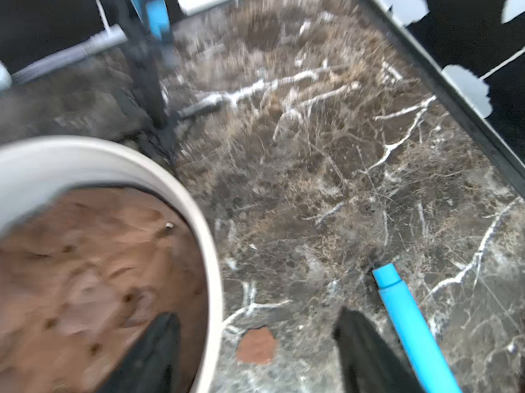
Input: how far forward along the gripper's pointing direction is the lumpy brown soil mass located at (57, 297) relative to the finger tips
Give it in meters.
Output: Approximately 0.088 m
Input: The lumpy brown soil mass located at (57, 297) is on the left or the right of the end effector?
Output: Left
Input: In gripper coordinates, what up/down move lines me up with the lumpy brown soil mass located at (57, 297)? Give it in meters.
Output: Down 0.097 m
